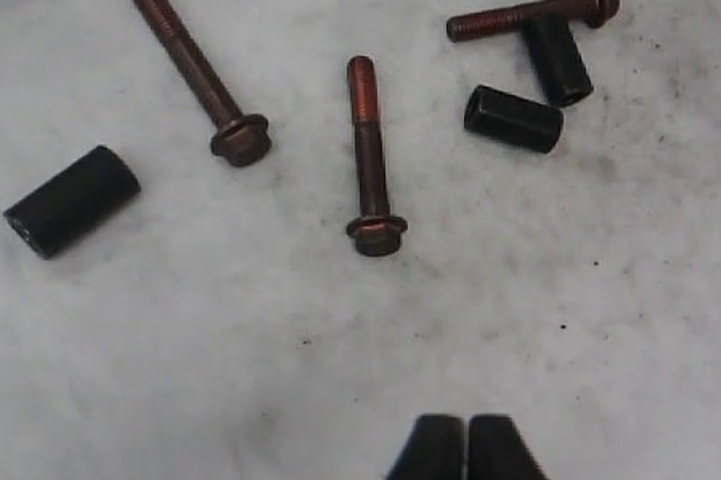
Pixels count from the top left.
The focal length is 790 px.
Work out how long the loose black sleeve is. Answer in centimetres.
3.5

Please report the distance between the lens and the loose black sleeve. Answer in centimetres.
22.9

